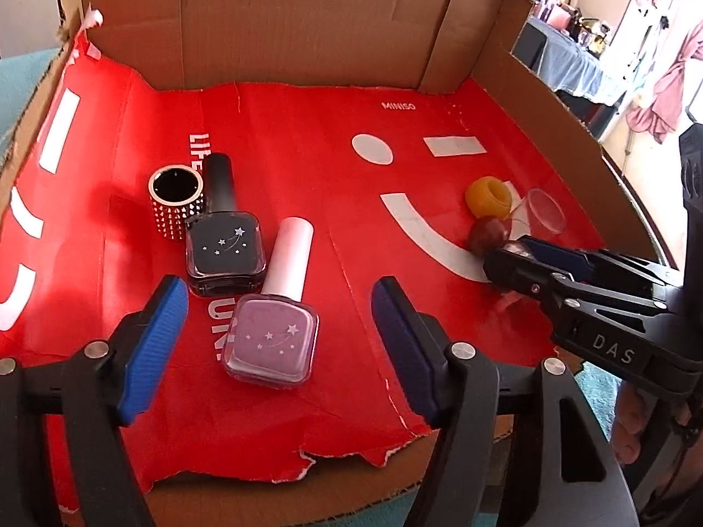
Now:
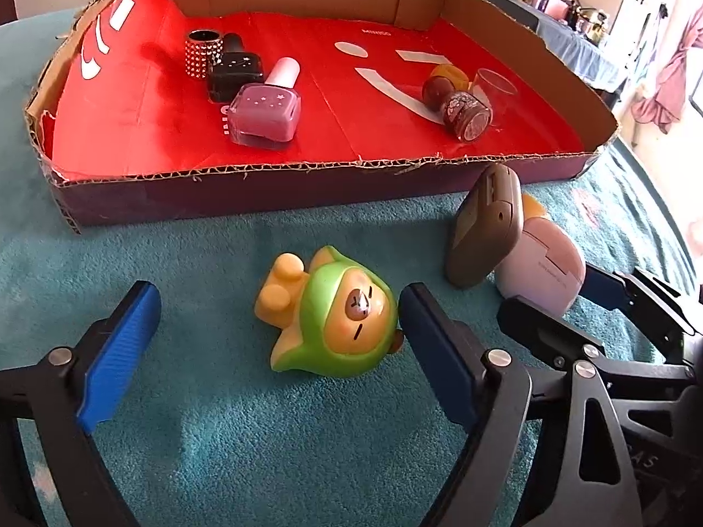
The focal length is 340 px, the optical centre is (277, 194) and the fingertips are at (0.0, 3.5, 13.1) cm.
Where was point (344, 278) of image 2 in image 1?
out of view
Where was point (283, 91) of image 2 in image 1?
[294, 313]
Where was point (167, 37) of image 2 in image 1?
[127, 150]
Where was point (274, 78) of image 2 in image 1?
[281, 272]
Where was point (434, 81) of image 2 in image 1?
[483, 225]
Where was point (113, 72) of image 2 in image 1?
[52, 273]
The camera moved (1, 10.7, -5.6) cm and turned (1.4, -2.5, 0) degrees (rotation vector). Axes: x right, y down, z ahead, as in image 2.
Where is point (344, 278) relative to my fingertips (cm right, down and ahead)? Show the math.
In image 1: out of view, so can't triangulate
Depth ≈ 10.1 cm
Right of the camera = (x - centre x) · depth / focal length = (344 - 277) · 10.1 / 340 = 2.0 cm
Down from the camera = (y - centre y) · depth / focal length = (278 - 194) · 10.1 / 340 = 2.5 cm
Offset = (right, down, depth) - fingertips = (2.0, 2.5, 10.1) - (0.0, 3.5, 13.1) = (2.0, -1.0, -3.0) cm
Between the fingers? maybe
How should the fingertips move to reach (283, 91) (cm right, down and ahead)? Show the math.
In image 1: (294, 313)
Lens distortion: small
Without the rotation = (294, 313) rotated by (-1.4, 2.5, 0) degrees = (309, 323)
Parallax in y = 323 - 91 = 232 px
Pixels from centre = 323 - 194 = 129 px
Depth = (focal length · move down - pixels from centre · move ahead) / parallax = (340 · 10.7 - 129 · (-5.6)) / 232 = (3638 - (-722.4)) / 232 = 4360.4 / 232 = 18.8 cm
Right of the camera ≈ 0.3 cm
Down from the camera ≈ -5.9 cm
Offset = (right, down, depth) - fingertips = (0.3, -5.9, 18.8) - (0.0, 3.5, 13.1) = (0.3, -9.4, 5.7) cm
Between the fingers? no
